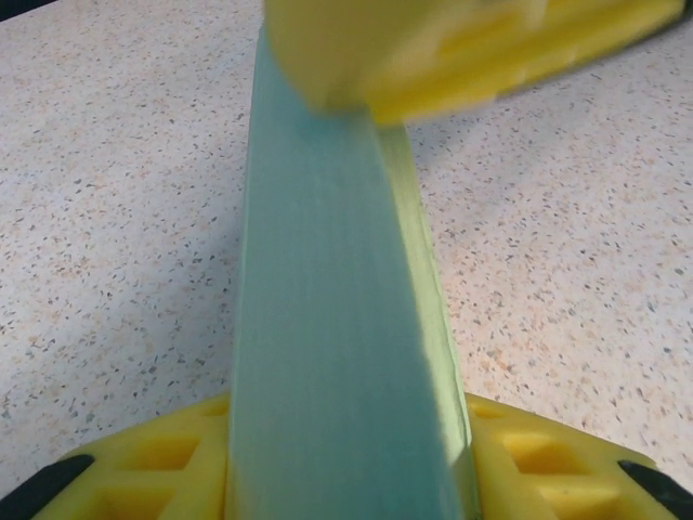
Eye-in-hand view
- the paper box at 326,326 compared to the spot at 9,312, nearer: The paper box at 326,326
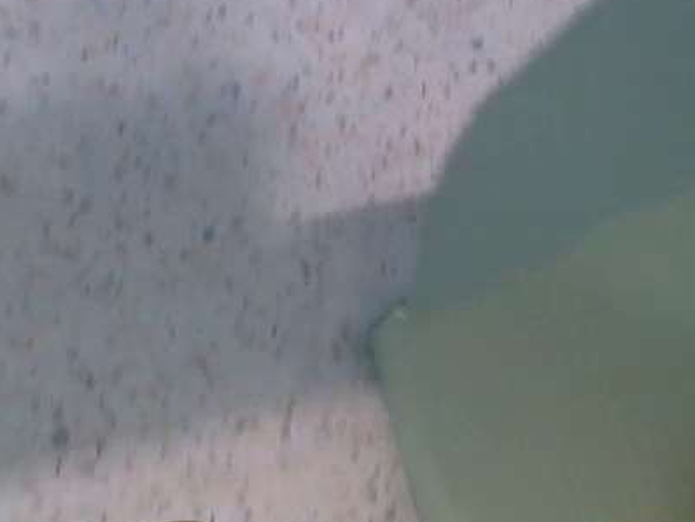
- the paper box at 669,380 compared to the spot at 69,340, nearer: The paper box at 669,380
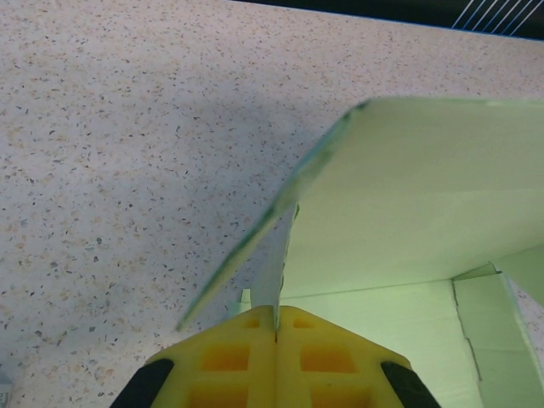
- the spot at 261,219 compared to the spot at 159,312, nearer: The spot at 159,312
